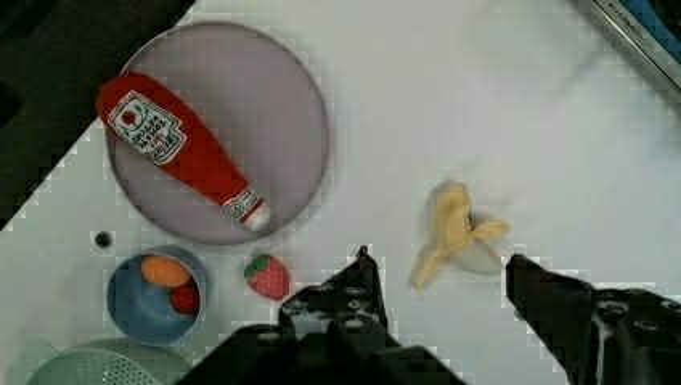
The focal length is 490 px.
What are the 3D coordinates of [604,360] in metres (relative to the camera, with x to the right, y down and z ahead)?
(0.062, 0.042, 0.120)

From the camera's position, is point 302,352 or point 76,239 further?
point 76,239

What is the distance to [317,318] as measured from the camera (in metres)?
0.115

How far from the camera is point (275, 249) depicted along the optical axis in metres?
0.575

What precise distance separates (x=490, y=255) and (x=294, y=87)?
0.299 m

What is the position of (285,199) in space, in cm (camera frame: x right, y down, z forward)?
(-7.2, 1.6, 57.5)

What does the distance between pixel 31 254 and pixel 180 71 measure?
0.276 meters

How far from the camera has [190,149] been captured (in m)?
0.512

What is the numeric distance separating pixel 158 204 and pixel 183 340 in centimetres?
16.2

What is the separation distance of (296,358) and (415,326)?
19.27 inches

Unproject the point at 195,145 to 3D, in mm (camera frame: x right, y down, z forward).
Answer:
(-157, -42, 514)

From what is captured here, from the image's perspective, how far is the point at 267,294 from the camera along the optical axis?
552mm

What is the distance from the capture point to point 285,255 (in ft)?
1.883

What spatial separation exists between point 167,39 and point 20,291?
0.341 metres

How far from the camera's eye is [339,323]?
0.108 m

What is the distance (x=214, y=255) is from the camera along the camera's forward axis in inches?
23.18

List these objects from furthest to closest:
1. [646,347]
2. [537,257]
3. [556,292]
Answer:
[537,257] → [556,292] → [646,347]

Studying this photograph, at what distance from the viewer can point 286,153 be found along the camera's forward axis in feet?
1.904

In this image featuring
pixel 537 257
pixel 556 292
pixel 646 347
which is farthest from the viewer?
pixel 537 257

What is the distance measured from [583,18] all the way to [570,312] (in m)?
0.548

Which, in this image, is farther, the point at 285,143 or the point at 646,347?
the point at 285,143

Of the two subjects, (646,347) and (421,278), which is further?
(421,278)

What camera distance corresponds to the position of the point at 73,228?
0.582 m
